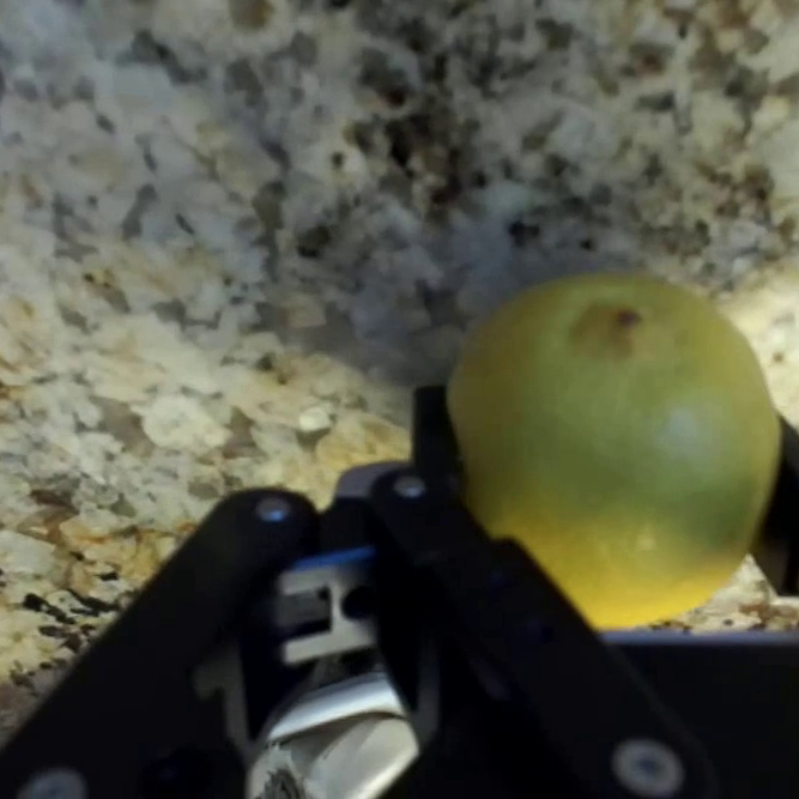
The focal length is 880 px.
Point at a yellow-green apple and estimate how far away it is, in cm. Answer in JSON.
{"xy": [616, 452], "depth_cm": 12.5}
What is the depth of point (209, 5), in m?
0.138
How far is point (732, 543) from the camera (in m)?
0.132
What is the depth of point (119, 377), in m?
0.184
